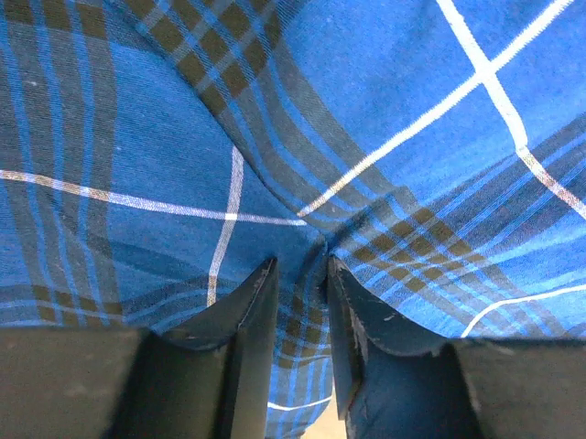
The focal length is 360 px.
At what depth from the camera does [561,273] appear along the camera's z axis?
0.148m

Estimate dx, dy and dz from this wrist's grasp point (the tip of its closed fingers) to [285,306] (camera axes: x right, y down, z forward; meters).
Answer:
(-0.006, 0.018, 0.004)

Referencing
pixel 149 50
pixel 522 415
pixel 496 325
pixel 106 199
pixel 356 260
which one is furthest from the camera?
pixel 496 325

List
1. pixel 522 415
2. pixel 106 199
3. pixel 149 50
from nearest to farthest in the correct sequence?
pixel 522 415
pixel 149 50
pixel 106 199

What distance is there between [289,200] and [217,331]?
0.061m

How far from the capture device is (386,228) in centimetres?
13.3

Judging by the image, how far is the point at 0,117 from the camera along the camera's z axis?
0.341 ft

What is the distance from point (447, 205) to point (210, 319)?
9.2 centimetres

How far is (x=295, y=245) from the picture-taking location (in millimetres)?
138

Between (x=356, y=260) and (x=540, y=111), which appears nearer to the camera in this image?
(x=540, y=111)

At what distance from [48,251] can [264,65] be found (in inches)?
4.26

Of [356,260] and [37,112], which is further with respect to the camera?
[356,260]

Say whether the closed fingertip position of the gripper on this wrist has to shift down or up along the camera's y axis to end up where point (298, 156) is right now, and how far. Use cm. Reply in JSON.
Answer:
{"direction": "up", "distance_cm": 3.9}

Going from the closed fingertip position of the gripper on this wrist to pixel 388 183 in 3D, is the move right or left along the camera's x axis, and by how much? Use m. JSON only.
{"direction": "right", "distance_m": 0.029}

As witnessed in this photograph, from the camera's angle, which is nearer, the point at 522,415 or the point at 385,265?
the point at 522,415

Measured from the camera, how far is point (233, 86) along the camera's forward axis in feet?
0.339

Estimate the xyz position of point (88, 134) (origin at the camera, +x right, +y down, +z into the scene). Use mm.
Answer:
(-64, -26, 108)

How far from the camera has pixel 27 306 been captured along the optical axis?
0.498 ft

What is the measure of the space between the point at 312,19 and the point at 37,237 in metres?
0.122

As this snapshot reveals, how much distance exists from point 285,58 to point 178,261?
0.284 feet

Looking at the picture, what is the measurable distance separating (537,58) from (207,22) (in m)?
0.087

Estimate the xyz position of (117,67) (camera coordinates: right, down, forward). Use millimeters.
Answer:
(-50, -42, 98)

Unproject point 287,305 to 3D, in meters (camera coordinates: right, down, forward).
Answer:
(-0.004, 0.037, 0.153)

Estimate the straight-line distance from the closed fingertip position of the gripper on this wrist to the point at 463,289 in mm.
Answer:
76

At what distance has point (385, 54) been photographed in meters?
0.090

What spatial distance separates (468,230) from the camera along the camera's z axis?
0.132m

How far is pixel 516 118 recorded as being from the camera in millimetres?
101
